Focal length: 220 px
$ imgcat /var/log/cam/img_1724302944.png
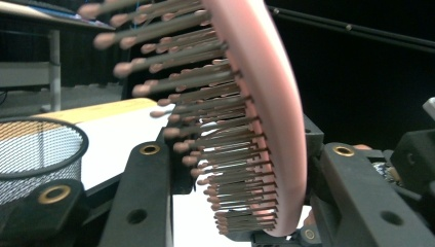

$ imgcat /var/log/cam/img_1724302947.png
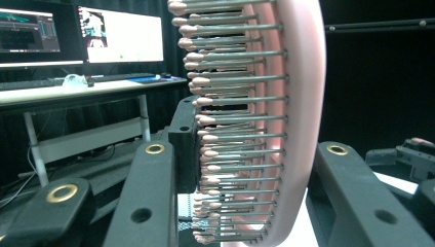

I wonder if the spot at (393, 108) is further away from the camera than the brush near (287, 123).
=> Yes
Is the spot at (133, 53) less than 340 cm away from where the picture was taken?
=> Yes
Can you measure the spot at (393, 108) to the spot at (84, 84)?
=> Approximately 147.5 cm
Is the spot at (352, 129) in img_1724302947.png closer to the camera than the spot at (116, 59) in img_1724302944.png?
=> Yes
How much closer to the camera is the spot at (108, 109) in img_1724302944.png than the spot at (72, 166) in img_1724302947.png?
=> 132.0 cm
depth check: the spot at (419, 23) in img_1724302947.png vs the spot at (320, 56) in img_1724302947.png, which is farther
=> The spot at (419, 23) in img_1724302947.png
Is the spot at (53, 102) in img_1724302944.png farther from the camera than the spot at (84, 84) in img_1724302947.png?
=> Yes
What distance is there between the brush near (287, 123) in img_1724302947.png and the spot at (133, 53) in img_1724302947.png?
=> Approximately 182.4 cm
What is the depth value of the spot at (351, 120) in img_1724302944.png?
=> Approximately 97.4 cm
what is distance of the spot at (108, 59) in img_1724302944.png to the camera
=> Approximately 226.6 cm
